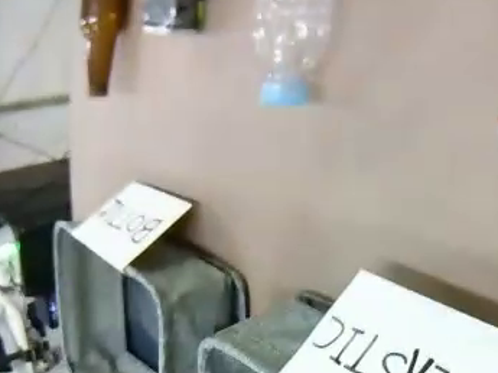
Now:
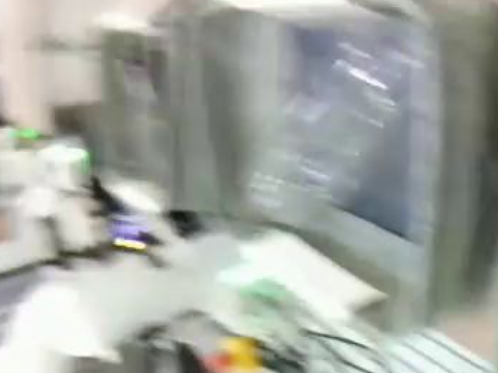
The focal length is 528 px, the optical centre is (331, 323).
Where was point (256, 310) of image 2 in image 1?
out of view
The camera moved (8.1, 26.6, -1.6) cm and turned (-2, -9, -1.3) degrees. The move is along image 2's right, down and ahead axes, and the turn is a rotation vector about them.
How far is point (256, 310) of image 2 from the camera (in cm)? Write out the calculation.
Same point in image 1: out of view, so can't triangulate
Depth by eye: about 89.4 cm
